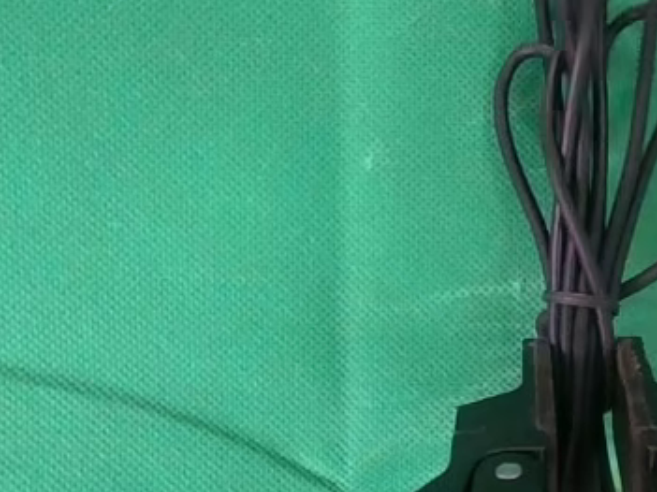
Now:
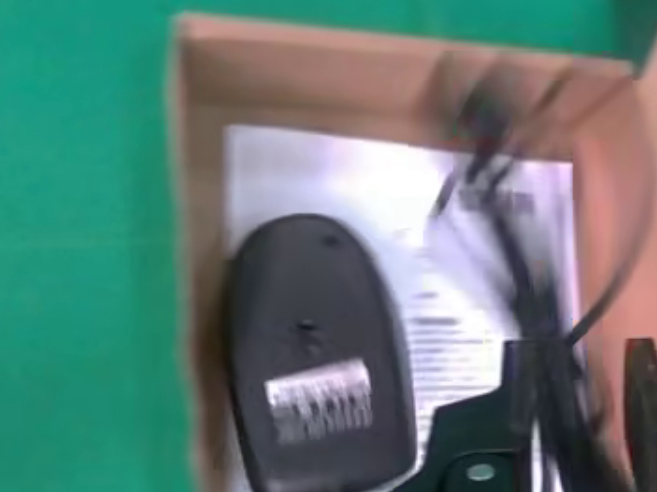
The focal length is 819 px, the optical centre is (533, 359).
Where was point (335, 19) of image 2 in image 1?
out of view
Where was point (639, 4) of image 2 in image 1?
out of view
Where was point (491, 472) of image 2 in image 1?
on the gripper
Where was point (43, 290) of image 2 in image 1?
out of view
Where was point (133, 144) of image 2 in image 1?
out of view
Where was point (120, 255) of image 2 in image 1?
out of view
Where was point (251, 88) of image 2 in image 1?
out of view
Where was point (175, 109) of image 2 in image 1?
out of view
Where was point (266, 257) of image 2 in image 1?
out of view
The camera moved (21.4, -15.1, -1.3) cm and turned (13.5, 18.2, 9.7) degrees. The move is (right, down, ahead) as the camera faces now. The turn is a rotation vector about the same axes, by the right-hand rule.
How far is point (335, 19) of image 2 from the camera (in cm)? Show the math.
In image 1: out of view, so can't triangulate
Depth by eye ~ 34.5 cm
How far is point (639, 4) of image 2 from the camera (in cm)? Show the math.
In image 1: out of view, so can't triangulate
Depth by eye ~ 42.7 cm
